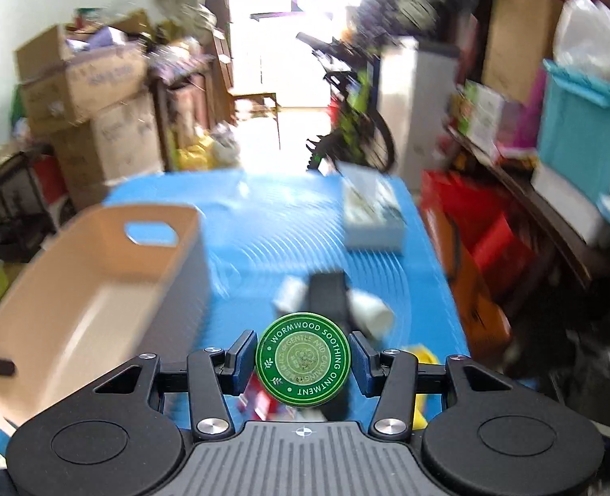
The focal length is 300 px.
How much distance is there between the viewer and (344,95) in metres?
0.941

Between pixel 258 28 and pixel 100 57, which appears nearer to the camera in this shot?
pixel 100 57

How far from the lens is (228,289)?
0.389 m

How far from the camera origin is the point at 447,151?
118.1cm

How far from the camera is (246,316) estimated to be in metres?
0.354

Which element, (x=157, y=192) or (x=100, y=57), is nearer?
(x=157, y=192)

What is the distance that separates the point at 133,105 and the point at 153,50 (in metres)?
0.550

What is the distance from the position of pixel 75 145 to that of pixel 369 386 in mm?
1194

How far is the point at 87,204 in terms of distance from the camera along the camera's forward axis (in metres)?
0.975

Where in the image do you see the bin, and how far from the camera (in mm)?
(104,293), 368 mm

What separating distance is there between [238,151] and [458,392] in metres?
1.949

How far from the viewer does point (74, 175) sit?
0.893 meters

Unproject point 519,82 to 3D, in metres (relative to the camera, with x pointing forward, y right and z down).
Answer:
(0.678, 0.687, -0.550)

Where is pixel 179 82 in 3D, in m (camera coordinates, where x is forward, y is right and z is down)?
(1.456, -0.725, -0.975)

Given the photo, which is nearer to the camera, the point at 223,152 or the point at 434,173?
the point at 434,173

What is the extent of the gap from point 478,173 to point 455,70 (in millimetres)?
526

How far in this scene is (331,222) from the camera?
516 mm

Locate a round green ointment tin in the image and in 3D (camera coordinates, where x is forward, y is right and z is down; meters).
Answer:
(303, 360), at (0.125, -0.001, 0.049)

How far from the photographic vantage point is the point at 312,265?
1.406 ft
